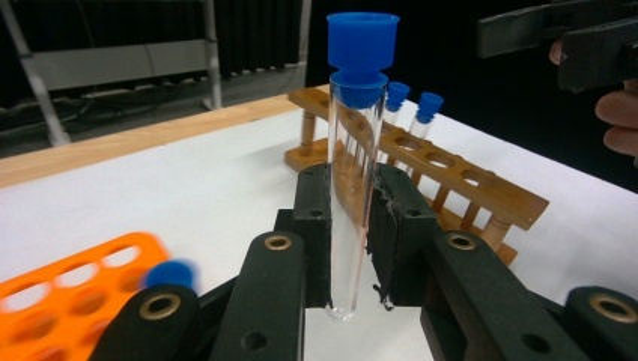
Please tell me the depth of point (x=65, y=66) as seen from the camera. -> Approx. 53 in
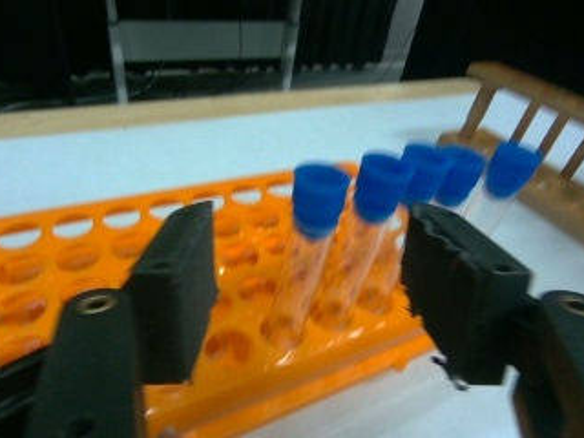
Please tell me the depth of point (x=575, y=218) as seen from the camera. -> Approx. 13 in
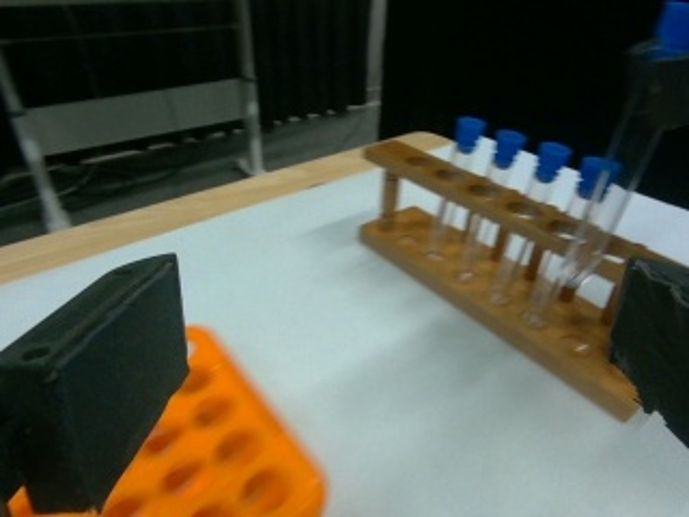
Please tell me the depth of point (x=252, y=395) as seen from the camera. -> Approx. 8 in
